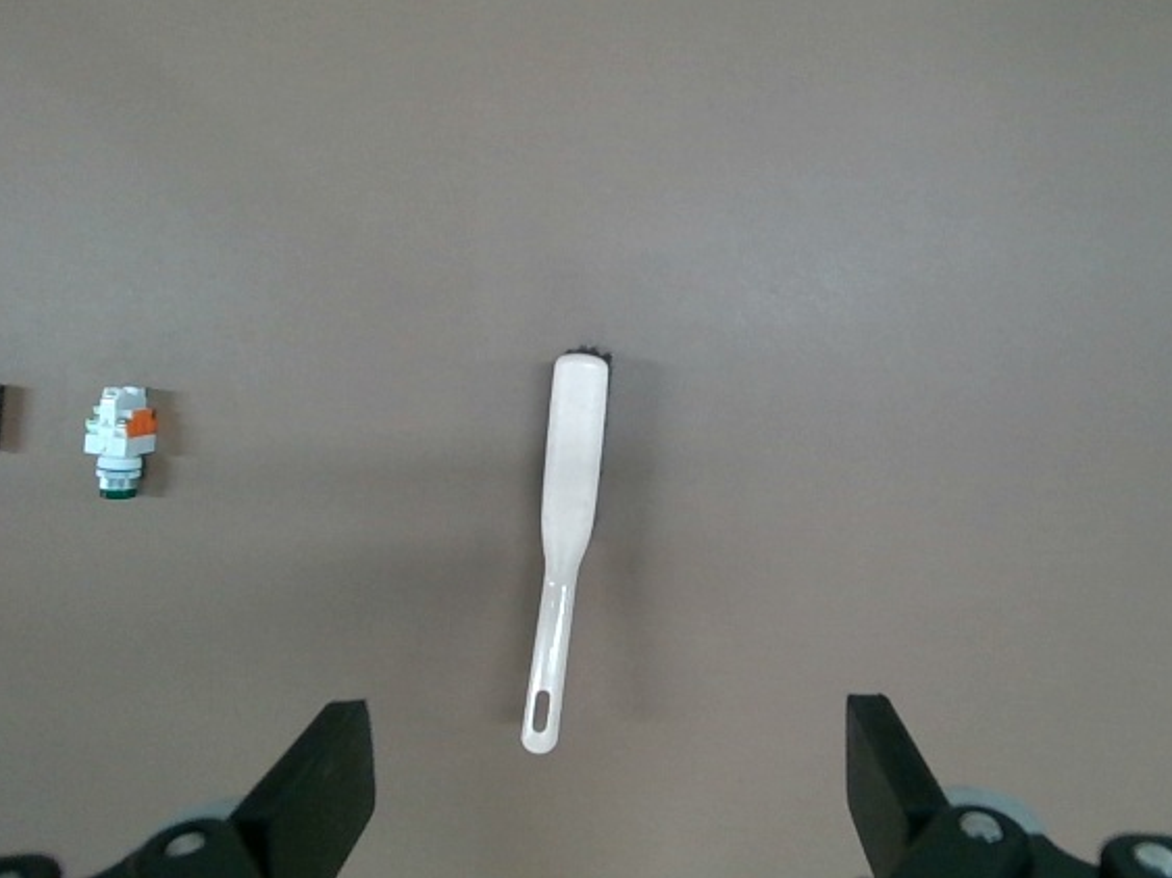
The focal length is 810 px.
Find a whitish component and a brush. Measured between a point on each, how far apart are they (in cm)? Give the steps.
Whitish component: pixel (121, 444), depth ≈ 58.1 cm
Brush: pixel (569, 519), depth ≈ 57.3 cm
Gap across the image ≈ 33.1 cm
Depth gap = 58.1 − 57.3 = 0.8 cm
Straight-line distance = √(gap across the image² + depth gap²) = √(33.1² + 0.8²) = 33.1 cm
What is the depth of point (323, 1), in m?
0.584
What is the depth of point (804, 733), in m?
0.633
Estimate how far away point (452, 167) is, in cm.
59.5
